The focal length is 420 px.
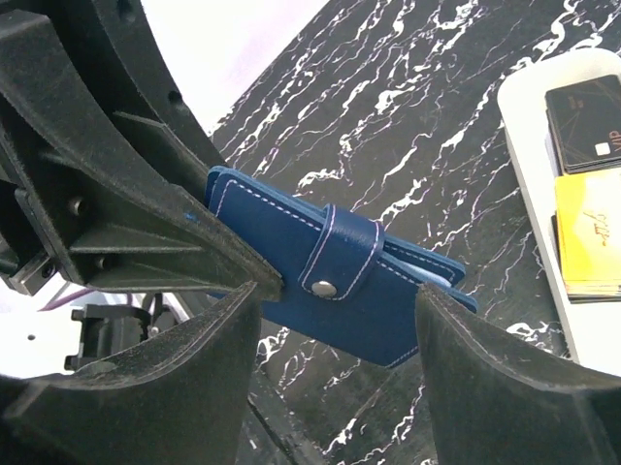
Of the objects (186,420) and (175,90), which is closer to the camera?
(186,420)

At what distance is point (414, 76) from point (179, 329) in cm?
53.8

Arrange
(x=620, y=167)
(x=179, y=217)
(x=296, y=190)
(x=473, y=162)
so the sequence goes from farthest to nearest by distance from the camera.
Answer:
(x=296, y=190) > (x=473, y=162) > (x=620, y=167) > (x=179, y=217)

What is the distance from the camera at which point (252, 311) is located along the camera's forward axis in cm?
13.4

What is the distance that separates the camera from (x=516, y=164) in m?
0.386

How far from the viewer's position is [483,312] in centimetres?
38.2

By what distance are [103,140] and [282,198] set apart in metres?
0.058

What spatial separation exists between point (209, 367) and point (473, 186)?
1.346 ft

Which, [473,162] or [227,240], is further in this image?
[473,162]

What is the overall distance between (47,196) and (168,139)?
0.043 m

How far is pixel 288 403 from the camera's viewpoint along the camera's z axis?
1.441ft

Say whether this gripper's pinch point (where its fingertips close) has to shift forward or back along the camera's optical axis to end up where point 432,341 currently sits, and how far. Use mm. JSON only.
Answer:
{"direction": "back", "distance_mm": 33}

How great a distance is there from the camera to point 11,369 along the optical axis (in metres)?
0.364

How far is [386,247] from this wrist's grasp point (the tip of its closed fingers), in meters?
0.028

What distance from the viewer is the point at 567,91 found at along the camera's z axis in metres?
0.362

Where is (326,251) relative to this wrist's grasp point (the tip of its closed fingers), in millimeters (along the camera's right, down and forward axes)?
(2, -13, -3)

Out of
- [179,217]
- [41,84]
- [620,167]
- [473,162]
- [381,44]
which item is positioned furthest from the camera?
[381,44]

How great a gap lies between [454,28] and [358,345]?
0.527 metres

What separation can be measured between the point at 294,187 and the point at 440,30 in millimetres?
296

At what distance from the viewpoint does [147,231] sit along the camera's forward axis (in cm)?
16.4

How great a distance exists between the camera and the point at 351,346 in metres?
0.186

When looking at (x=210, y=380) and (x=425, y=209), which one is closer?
(x=210, y=380)

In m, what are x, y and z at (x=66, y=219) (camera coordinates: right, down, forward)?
(-0.085, -0.005, 0.153)

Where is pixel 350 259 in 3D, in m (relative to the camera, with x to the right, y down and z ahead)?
(0.014, 0.009, 0.146)

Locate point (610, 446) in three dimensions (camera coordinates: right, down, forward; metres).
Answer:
(0.033, 0.024, 0.044)

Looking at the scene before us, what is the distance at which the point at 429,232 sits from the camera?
44.5cm

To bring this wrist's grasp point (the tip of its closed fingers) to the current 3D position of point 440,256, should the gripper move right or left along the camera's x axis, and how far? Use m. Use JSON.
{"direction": "right", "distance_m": 0.047}
